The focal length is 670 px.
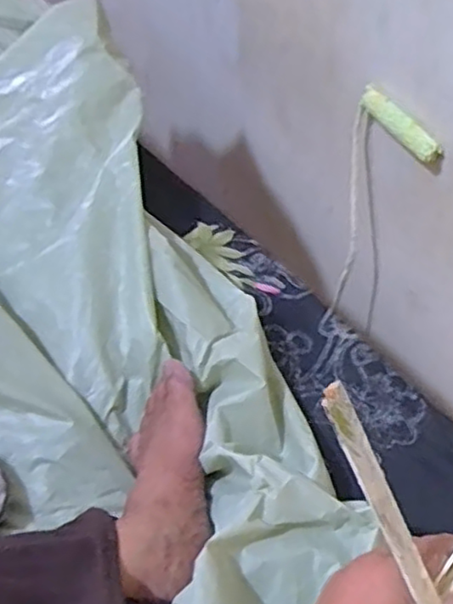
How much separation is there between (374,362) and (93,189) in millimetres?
324

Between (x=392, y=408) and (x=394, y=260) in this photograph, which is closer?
(x=392, y=408)

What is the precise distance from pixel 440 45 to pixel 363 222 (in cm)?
27.8

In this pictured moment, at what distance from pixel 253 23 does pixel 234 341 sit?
0.56 m

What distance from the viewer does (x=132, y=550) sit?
48.1cm

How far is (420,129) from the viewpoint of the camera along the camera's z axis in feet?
2.35

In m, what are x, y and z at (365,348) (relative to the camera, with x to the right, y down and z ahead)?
(0.138, 0.047, 0.658)

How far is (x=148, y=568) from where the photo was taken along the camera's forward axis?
478 mm

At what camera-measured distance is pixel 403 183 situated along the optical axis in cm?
82.1

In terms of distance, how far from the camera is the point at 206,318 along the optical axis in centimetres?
61.3

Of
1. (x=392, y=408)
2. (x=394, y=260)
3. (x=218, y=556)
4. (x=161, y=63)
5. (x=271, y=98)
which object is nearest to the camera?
(x=218, y=556)

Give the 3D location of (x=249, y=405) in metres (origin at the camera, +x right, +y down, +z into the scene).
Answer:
(0.020, 0.089, 0.569)

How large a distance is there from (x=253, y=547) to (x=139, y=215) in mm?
336

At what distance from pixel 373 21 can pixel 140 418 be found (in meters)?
0.48

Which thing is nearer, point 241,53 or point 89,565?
point 89,565

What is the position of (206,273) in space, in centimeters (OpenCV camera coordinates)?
(-1.8, -2.5, 65.8)

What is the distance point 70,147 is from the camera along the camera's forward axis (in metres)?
0.72

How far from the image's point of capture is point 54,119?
2.443 ft

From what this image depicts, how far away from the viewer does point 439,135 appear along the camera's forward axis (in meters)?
0.71

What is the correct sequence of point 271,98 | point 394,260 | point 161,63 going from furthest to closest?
point 161,63
point 271,98
point 394,260

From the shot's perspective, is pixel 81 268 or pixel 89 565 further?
pixel 81 268

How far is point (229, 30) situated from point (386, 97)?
396 mm

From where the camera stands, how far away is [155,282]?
2.069ft
